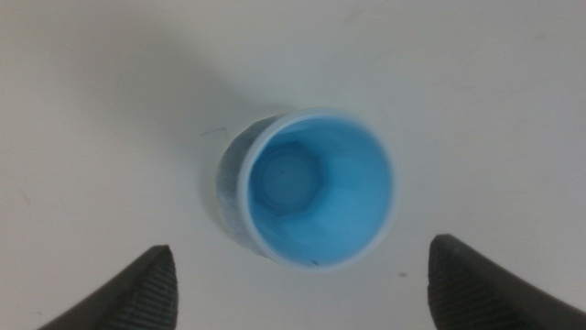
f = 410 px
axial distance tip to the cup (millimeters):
142
